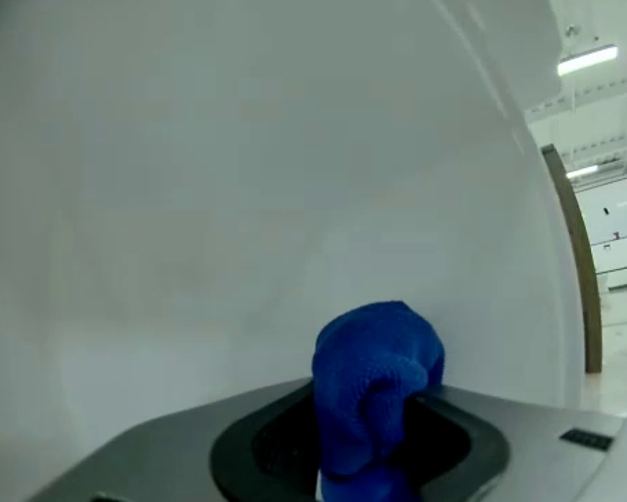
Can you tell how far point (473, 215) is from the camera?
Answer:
approximately 91 millimetres
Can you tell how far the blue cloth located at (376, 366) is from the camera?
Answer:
approximately 62 millimetres
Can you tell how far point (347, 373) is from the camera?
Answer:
approximately 64 millimetres
